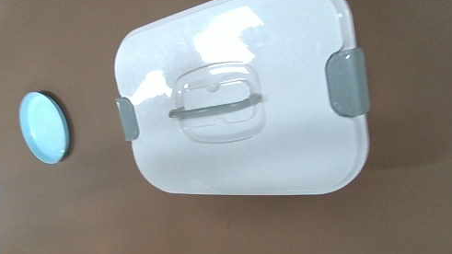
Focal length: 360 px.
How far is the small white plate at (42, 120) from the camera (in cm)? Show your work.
Physical size ~ 18.7 cm
Edges: (35, 92), (53, 163)
Size in pixels = sqrt((53 - 35)**2 + (163 - 92)**2) = 73 px
Depth = focal length * physical size / size in pixels = 360 * 18.7 / 73 = 92.2 cm
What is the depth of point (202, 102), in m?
0.46
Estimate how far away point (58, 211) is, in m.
0.99
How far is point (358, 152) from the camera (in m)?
0.37
